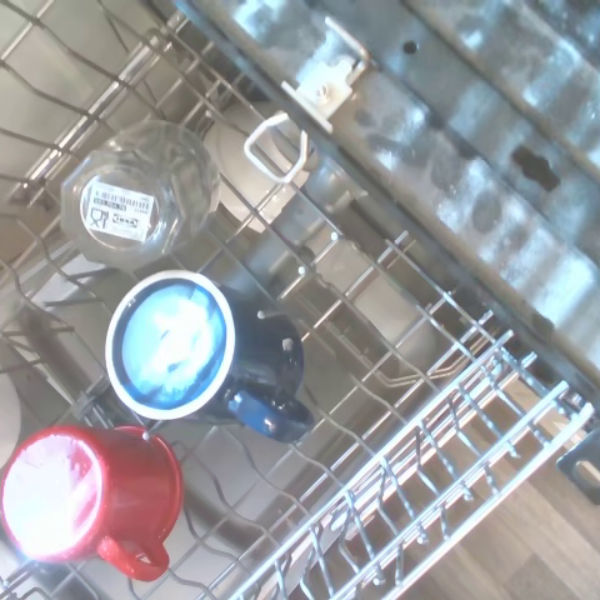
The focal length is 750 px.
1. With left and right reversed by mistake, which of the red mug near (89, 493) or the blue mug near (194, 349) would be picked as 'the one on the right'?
the red mug
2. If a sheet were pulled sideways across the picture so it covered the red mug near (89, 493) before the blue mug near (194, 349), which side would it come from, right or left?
left
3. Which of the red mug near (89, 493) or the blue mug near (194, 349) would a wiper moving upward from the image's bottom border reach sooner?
the red mug
